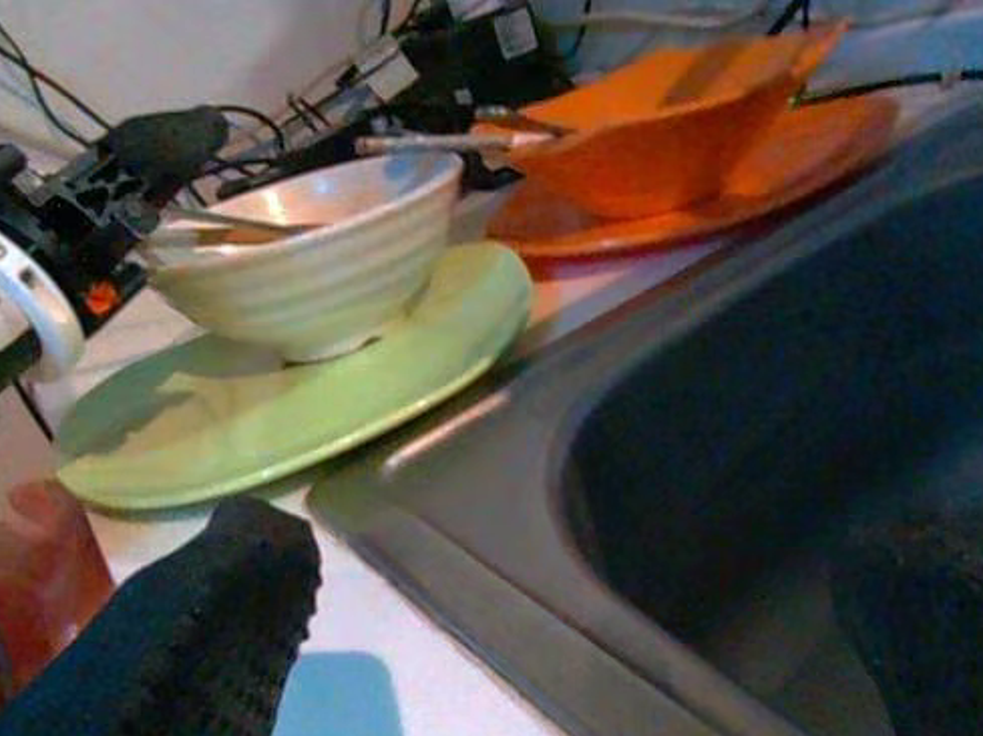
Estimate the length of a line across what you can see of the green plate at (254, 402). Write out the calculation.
Real size ≈ 21.4 cm
Opposite edges: (60, 471), (530, 305)
Size in pixels = sqrt((530 - 60)^2 + (471 - 305)^2) = 498 px
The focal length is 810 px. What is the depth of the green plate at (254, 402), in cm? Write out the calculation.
Depth = focal length * real size / size in pixels = 810 * 21.4 / 498 = 34.8 cm
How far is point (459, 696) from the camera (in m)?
0.190
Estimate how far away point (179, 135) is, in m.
0.302
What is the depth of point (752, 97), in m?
0.380
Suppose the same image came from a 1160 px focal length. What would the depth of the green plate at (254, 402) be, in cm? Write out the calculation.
Depth = focal length * real size / size in pixels = 1160 * 21.4 / 498 = 49.8 cm
